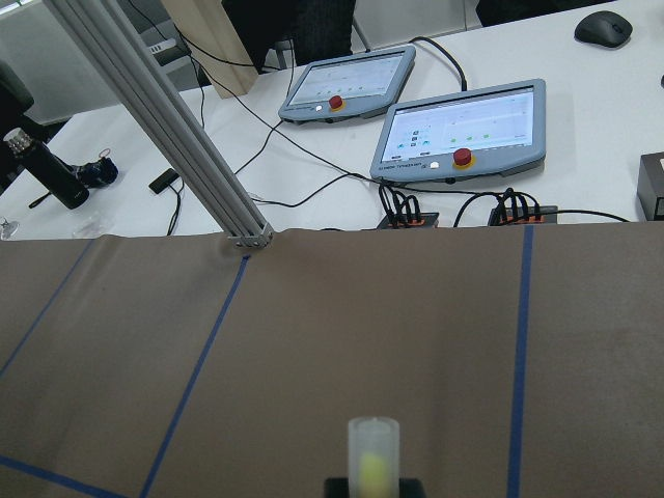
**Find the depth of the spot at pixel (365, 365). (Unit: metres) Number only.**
0.548

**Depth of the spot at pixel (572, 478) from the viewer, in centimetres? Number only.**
40.8

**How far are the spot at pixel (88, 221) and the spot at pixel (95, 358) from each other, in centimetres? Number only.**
60.1

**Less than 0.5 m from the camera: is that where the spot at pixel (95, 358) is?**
No

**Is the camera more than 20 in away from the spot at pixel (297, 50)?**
Yes

